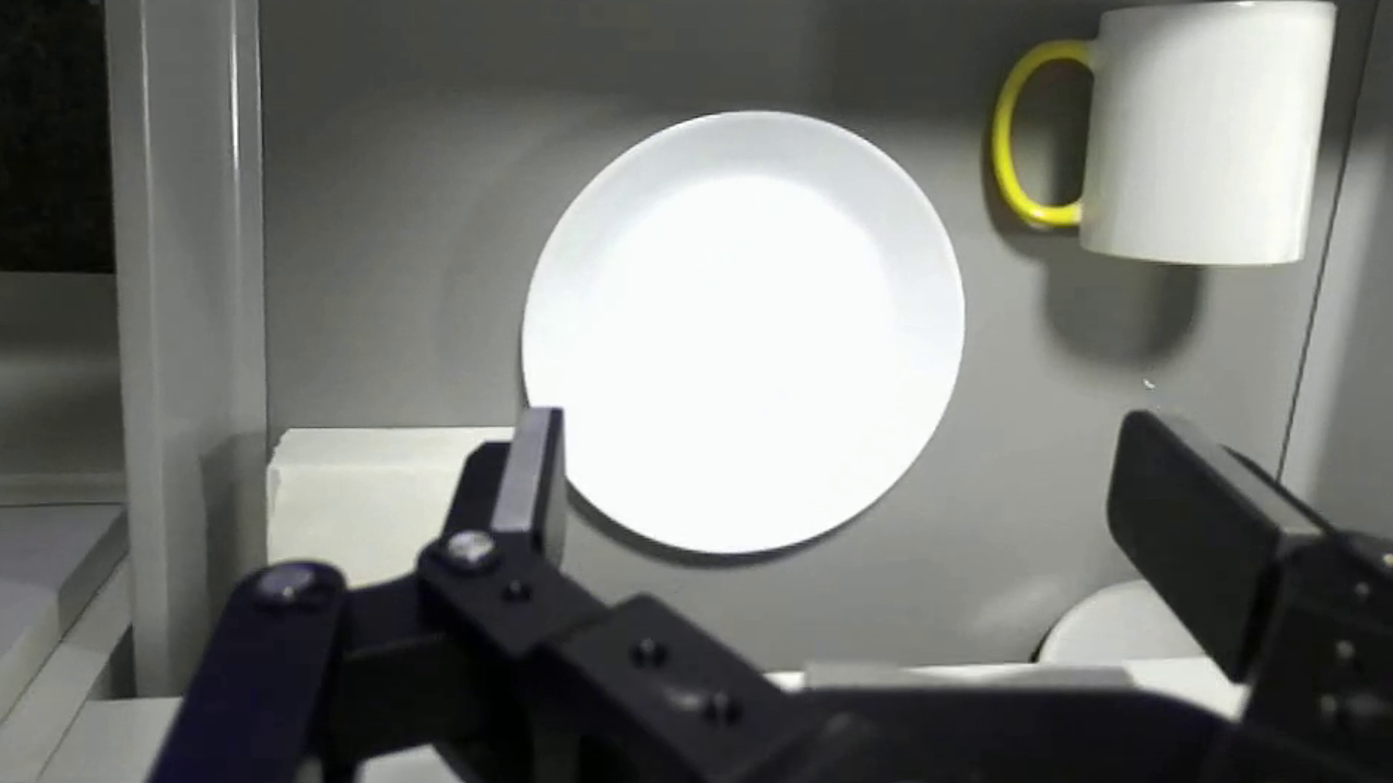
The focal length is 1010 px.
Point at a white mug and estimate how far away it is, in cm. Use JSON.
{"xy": [1205, 140], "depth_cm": 37.9}
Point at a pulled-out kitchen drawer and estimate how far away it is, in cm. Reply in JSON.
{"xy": [186, 162], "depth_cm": 34.6}
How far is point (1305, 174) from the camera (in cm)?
38.4
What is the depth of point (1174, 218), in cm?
38.8
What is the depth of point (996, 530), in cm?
48.2
